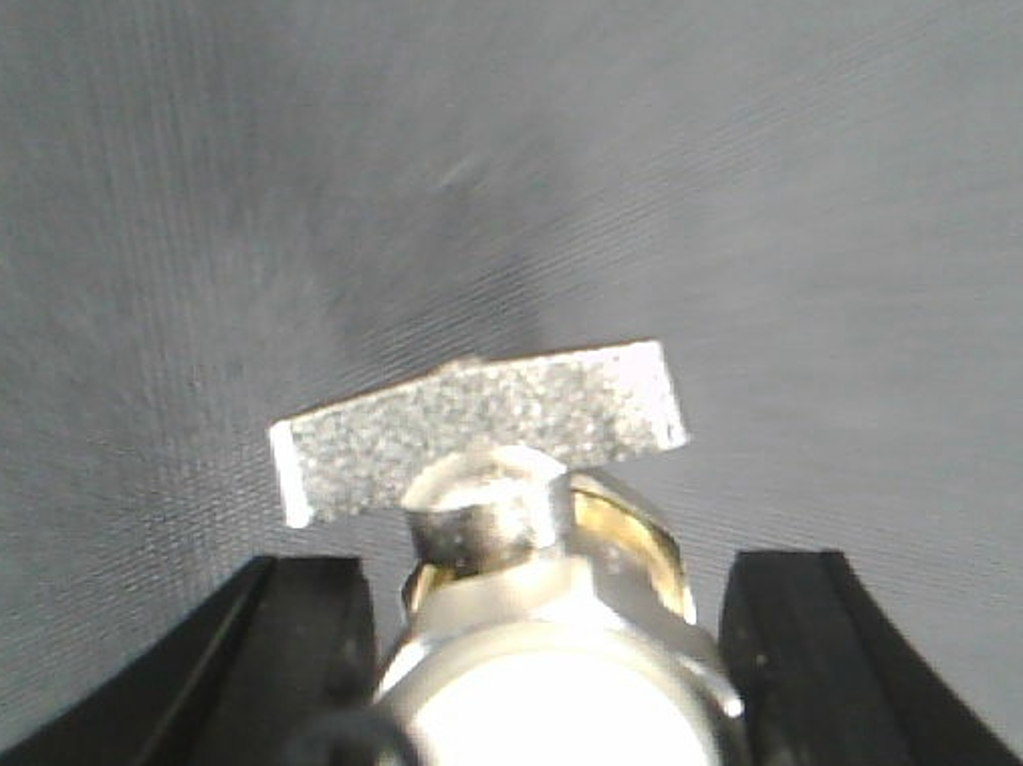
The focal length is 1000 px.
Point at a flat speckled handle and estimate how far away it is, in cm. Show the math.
Location: (485, 426)
Opposite edges: (277, 473), (671, 379)
Apparent size = √((671 - 277)² + (473 - 379)²) = 405 px
Real size ≈ 4.7 cm
Distance = focal length · real size / apparent size = 1000 · 4.7 / 405 = 11.6 cm
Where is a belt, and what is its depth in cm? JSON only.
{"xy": [878, 200], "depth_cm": 20.0}
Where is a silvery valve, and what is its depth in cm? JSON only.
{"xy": [555, 706], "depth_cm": 8.7}
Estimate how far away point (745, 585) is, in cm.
9.8
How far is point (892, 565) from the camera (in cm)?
20.6
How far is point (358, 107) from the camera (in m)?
0.194
